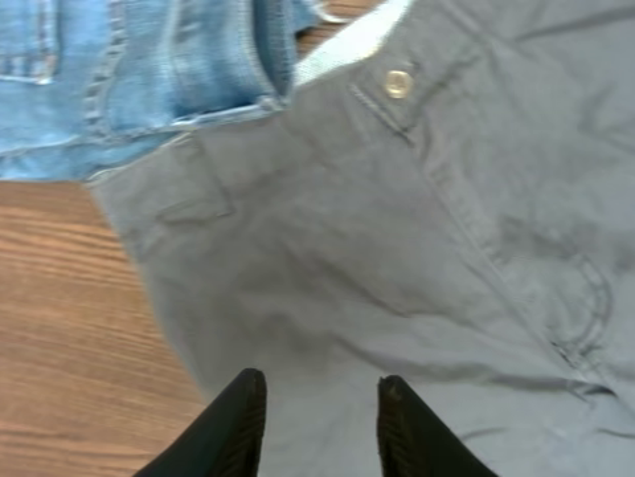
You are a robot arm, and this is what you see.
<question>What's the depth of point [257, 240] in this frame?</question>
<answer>27.8 centimeters.</answer>
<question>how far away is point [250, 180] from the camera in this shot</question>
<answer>27.2 centimeters.</answer>
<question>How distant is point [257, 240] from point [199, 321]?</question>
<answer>7.0 centimeters.</answer>
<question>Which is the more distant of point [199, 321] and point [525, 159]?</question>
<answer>Point [199, 321].</answer>
